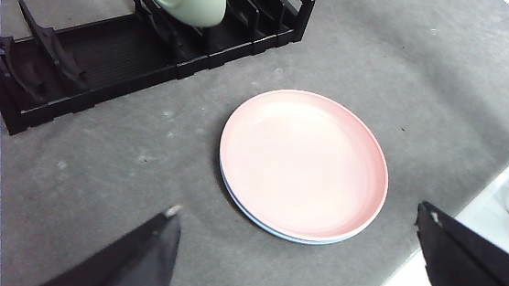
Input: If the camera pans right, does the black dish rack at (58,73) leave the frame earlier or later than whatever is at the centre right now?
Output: earlier
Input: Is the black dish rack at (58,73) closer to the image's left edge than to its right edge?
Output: yes
